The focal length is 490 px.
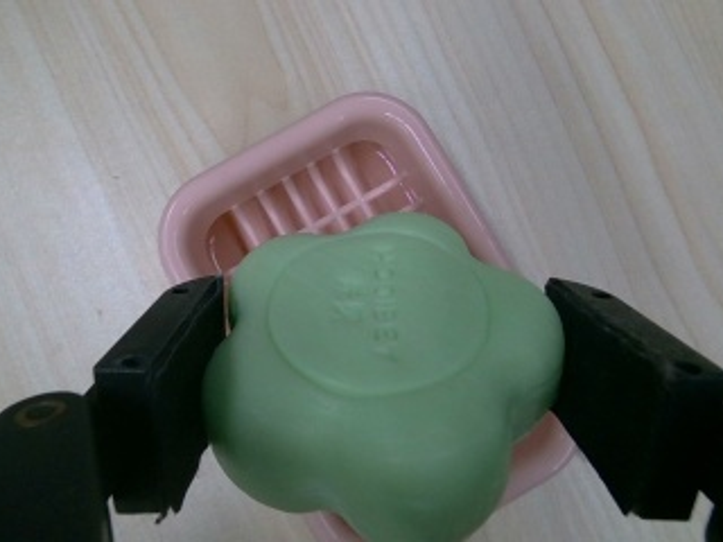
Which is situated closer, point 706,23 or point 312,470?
point 312,470

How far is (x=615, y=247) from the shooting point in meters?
0.178

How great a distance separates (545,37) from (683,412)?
15.3 cm

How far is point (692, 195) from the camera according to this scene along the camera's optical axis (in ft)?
0.593

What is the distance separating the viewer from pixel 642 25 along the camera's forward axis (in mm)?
181

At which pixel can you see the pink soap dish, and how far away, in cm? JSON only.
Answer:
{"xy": [308, 197], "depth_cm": 15.7}

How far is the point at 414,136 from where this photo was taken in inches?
5.60

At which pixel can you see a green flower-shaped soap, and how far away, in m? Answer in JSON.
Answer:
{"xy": [380, 378], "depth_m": 0.069}

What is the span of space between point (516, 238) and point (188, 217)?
110 mm

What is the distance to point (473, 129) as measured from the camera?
175mm

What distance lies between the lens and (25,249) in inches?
6.37

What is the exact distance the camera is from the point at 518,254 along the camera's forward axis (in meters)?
0.175

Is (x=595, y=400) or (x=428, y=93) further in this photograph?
(x=428, y=93)

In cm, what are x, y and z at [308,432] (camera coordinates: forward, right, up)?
(6.7, -0.7, -2.2)

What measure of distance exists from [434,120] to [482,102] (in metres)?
0.018

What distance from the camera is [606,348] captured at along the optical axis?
78 mm

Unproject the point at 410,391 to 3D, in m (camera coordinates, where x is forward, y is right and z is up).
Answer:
(0.069, 0.007, -0.017)

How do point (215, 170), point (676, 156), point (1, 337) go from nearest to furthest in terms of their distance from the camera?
point (215, 170), point (1, 337), point (676, 156)
